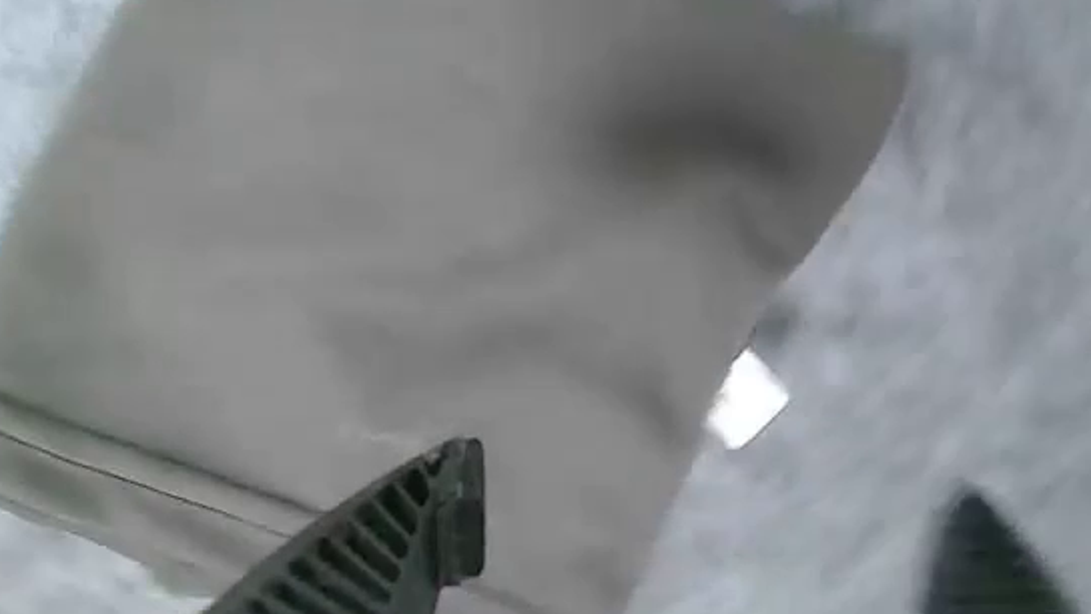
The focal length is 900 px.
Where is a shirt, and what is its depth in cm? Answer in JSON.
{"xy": [410, 219], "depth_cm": 21.1}
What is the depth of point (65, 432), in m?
0.227
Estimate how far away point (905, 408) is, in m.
0.209
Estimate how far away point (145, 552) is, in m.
0.231
